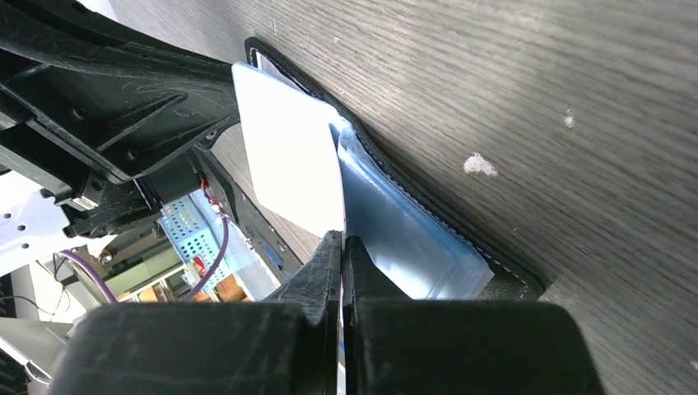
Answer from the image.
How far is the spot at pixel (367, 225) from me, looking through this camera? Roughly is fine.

14 centimeters

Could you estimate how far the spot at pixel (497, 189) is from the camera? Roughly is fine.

9 centimeters

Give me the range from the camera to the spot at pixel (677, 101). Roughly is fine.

6 centimeters

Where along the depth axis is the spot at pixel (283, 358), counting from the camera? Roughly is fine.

3 centimeters

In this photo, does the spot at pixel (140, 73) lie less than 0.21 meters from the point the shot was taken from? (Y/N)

Y

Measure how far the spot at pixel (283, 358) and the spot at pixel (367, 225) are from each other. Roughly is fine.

10 centimeters

